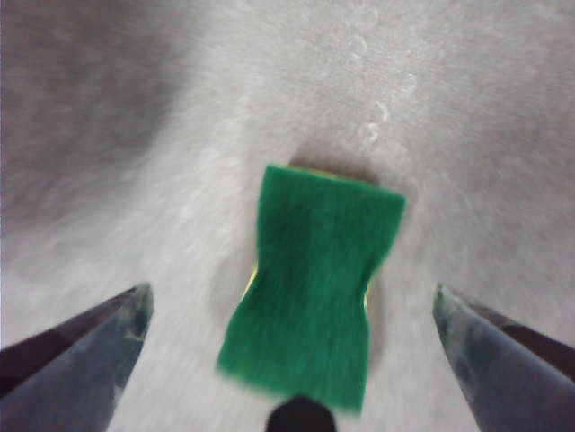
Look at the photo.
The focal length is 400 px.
**How far does the sponge lie from the point of view of this shot?**
About 181 millimeters.

